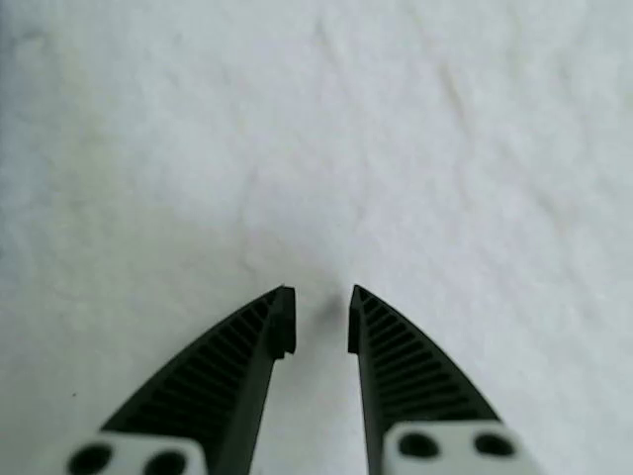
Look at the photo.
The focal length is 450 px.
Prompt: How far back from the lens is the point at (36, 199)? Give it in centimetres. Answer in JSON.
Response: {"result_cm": 14.5}

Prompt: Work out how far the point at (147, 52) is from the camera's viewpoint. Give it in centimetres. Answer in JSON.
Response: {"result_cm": 14.3}

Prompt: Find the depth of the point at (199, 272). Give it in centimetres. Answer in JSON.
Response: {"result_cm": 14.6}

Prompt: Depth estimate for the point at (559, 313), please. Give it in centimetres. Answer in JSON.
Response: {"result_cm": 14.0}

